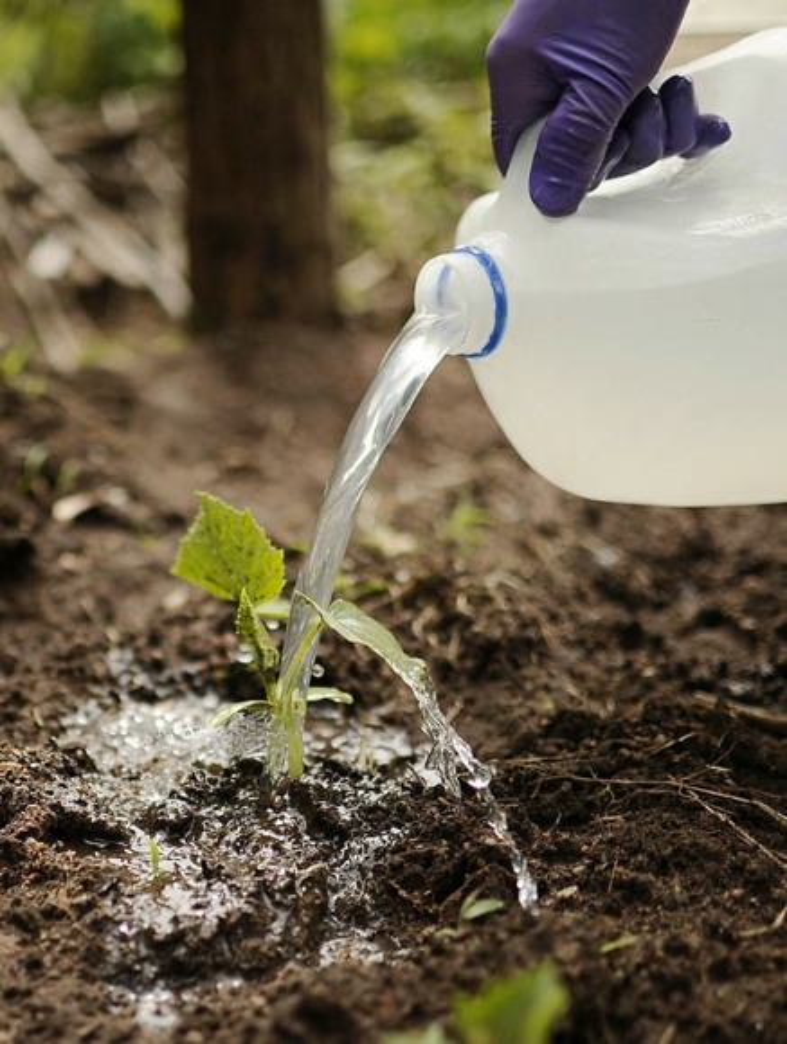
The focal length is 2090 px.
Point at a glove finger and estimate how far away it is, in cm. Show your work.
Location: (573, 148)
Edges: (544, 213), (598, 83)
Span in the image = √((598 − 544)² + (213 − 83)²) = 141 px
True span ≈ 4.9 cm
Depth = focal length × true span / span in the image = 2090 × 4.9 / 141 = 72.6 cm
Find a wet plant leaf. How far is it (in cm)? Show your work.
Location: (370, 638)
Edges: (298, 593), (424, 675)
Span in the image = √((424 − 298)² + (675 − 593)²) = 150 px
True span ≈ 5.3 cm
Depth = focal length × true span / span in the image = 2090 × 5.3 / 150 = 73.8 cm
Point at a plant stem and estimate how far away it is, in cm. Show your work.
Location: (292, 710)
Edges: (280, 773), (316, 614)
Span in the image = √((316 − 280)² + (773 − 614)²) = 163 px
True span ≈ 5.9 cm
Depth = focal length × true span / span in the image = 2090 × 5.9 / 163 = 75.7 cm
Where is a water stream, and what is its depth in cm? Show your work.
Location: (335, 539)
Edges: (400, 333), (524, 906)
Span in the image = √((524 − 400)² + (906 − 333)²) = 586 px
True span ≈ 21.0 cm
Depth = focal length × true span / span in the image = 2090 × 21.0 / 586 = 74.9 cm
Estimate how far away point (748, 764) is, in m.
0.798
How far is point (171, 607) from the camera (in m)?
0.945
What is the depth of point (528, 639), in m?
0.911
